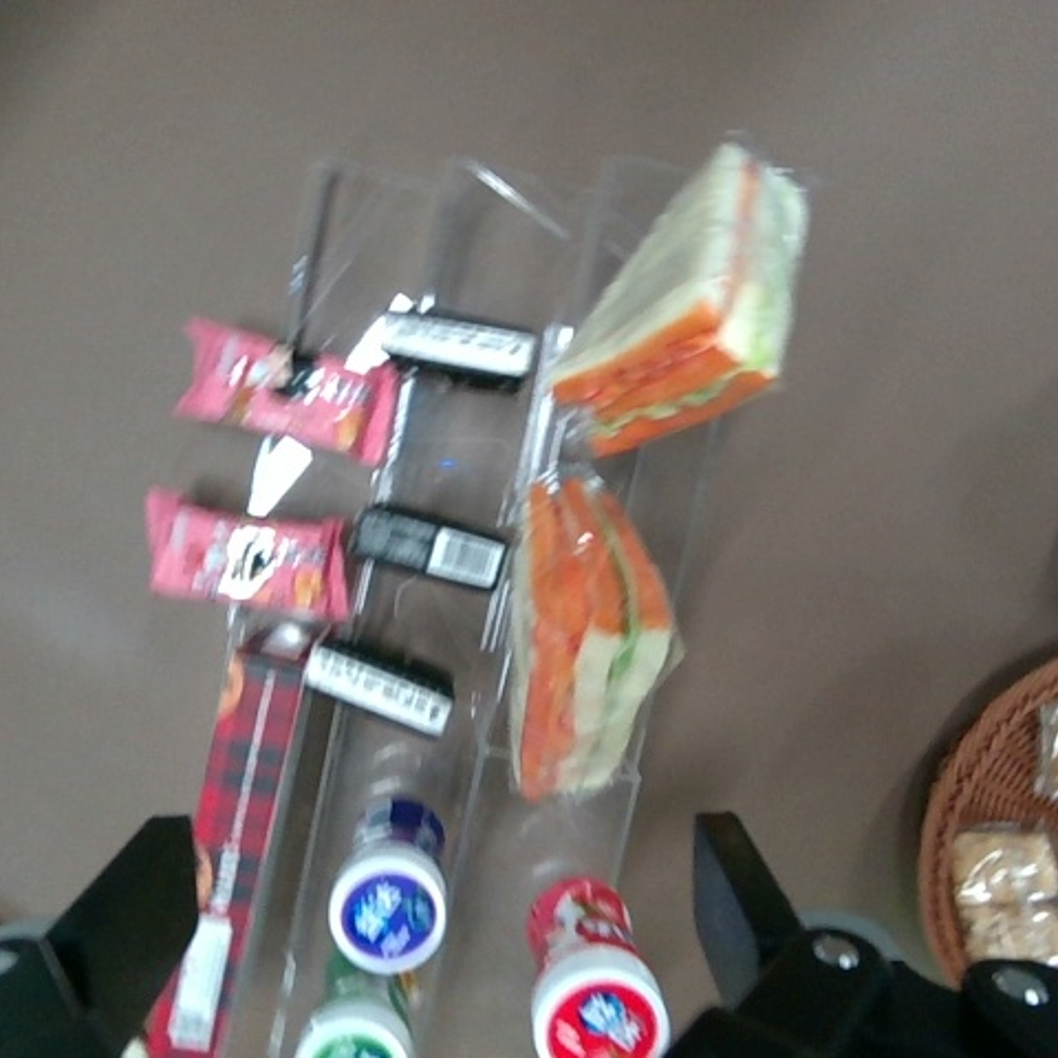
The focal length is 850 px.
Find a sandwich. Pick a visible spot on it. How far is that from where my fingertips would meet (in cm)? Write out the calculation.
Where the fingertips would meet: pixel (452, 822), depth ≈ 15.5 cm
Sandwich: pixel (684, 298), depth ≈ 29.8 cm
Forward = object depth − fingertip depth = 29.8 − 15.5 = 14.3 cm
Right of the fingertips ≈ 7.3 cm
Down from the fingertips ≈ -13.5 cm
Total distance = √(forward² + right² + down²) = √(14.3² + 7.3² + (-13.5)²) = 21.0 cm
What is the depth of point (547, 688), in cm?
33.8
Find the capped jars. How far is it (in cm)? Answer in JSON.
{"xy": [389, 902], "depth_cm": 39.6}
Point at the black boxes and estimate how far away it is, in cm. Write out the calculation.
Location: (428, 554)
Edges: (422, 573), (437, 518)
Apparent size = √((437 − 422)² + (573 − 518)²) = 57 px
Real size ≈ 2.8 cm
Depth = focal length × real size ÷ apparent size = 850 × 2.8 ÷ 57 = 41.8 cm
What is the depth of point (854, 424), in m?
0.555
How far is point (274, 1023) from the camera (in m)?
0.572
